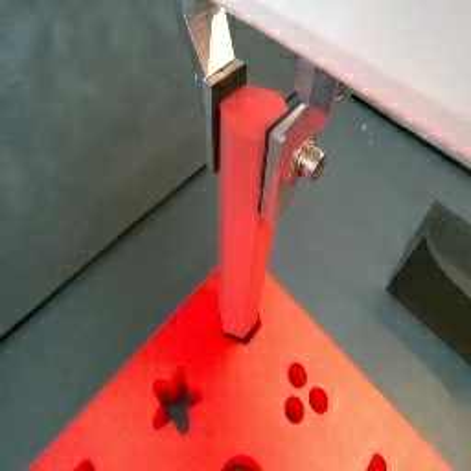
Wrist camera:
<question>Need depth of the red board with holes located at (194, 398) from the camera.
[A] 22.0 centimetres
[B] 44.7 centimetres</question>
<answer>[A] 22.0 centimetres</answer>
